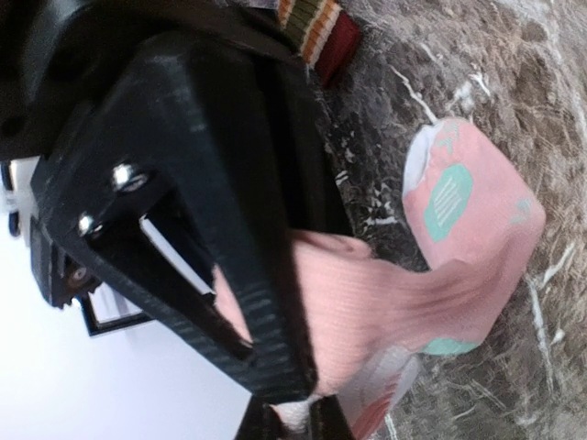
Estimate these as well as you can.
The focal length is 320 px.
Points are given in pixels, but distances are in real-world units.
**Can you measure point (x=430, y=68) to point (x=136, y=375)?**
Around 65 centimeters

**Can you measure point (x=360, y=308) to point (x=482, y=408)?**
Around 26 centimeters

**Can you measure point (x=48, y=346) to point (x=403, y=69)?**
Around 69 centimeters

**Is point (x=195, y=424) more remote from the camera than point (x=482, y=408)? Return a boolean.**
True

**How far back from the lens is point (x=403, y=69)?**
Around 22 centimeters

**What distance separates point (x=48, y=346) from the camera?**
Around 44 centimeters

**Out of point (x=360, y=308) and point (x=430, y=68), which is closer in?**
Point (x=360, y=308)

